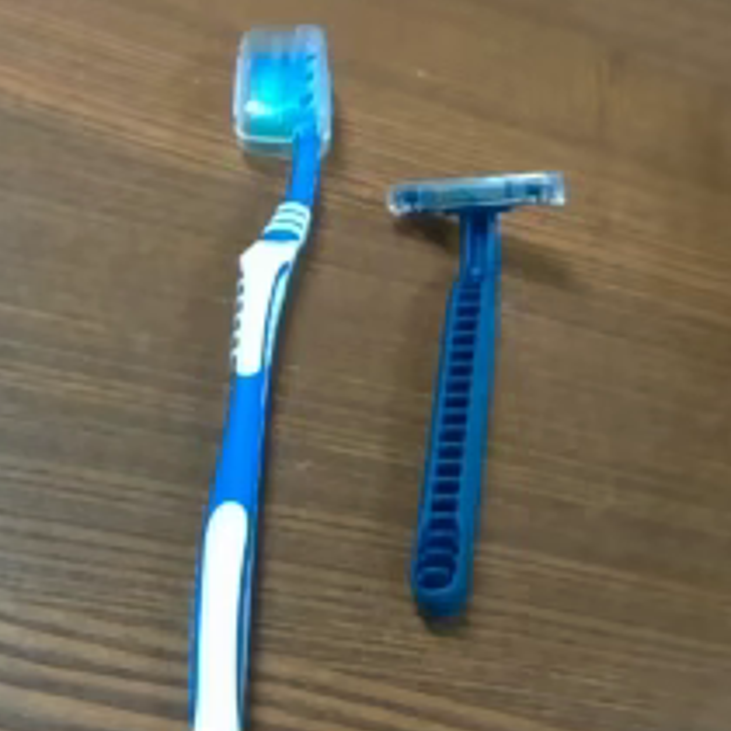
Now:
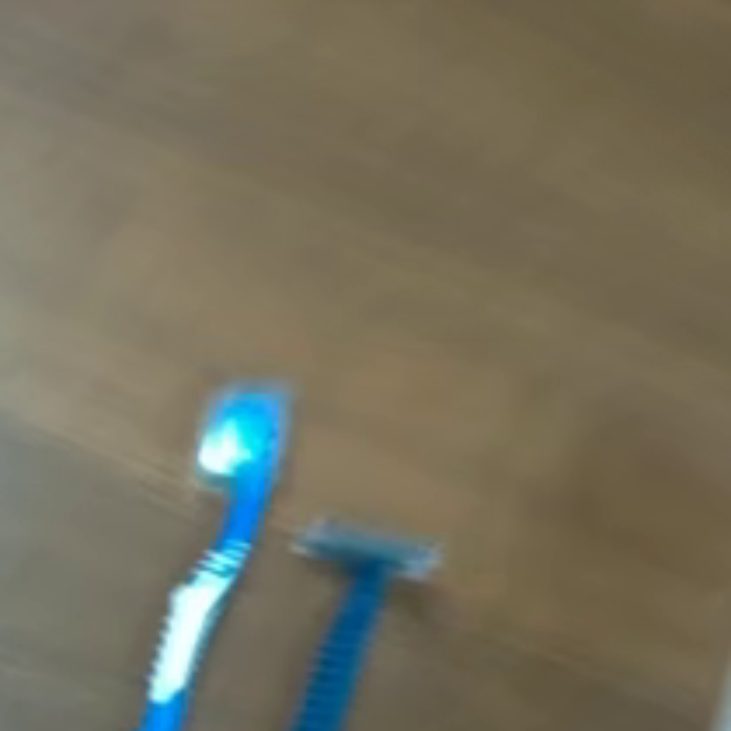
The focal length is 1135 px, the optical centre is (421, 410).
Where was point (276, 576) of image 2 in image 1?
[358, 246]
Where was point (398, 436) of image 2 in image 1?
[477, 101]
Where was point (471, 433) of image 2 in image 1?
[563, 97]
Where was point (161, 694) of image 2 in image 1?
[244, 369]
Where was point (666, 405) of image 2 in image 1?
out of view
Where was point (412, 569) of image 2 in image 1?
[533, 222]
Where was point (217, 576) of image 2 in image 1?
[289, 238]
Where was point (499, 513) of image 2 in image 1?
[621, 177]
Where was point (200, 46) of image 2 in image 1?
out of view
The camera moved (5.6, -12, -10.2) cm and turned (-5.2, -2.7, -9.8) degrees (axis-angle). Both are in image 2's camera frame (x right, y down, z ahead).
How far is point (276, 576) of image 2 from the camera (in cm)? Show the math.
Same point in image 1: (358, 246)
Lens distortion: small
Without the rotation = (358, 246) rotated by (5.2, 2.7, 9.8) degrees = (449, 136)
Disparity in y = 136 - 576 = -440 px
Pixels from centre = 136 - 410 = -274 px
Depth = (focal length × move down - pixels from centre × move ahead) / disparity = (1135 × (-12) - (-274) × (-10.2)) / (-440) = (-13620 - 2794.8) / (-440) = -16414.8 / (-440) = 37.3 cm
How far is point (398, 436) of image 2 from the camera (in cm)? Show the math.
Same point in image 1: (477, 101)
Lens distortion: small
Without the rotation = (477, 101) rotated by (5.2, 2.7, 9.8) degrees = (596, 5)
Disparity in y = 5 - 436 = -431 px
Pixels from centre = 5 - 410 = -405 px
Depth = (focal length × move down - pixels from centre × move ahead) / disparity = (1135 × (-12) - (-405) × (-10.2)) / (-431) = (-13620 - 4131) / (-431) = -17751 / (-431) = 41.2 cm
